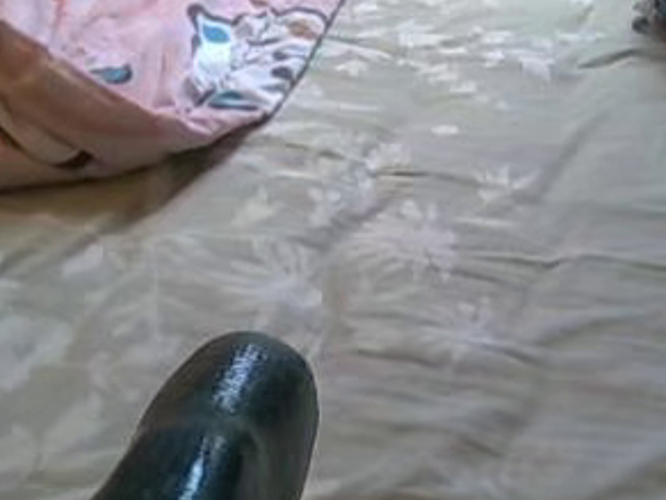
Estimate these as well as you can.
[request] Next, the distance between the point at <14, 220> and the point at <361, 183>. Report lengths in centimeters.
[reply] 24.7 centimetres
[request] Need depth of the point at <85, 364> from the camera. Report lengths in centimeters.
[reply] 55.4 centimetres
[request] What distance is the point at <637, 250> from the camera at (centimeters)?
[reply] 65.3 centimetres
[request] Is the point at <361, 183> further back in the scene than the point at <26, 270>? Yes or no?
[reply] yes
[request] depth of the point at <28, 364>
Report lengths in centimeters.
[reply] 55.3 centimetres
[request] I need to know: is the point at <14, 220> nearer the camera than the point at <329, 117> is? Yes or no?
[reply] yes
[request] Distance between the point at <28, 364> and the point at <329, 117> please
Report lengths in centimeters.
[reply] 34.7 centimetres
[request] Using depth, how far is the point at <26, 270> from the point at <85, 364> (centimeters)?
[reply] 10.0 centimetres
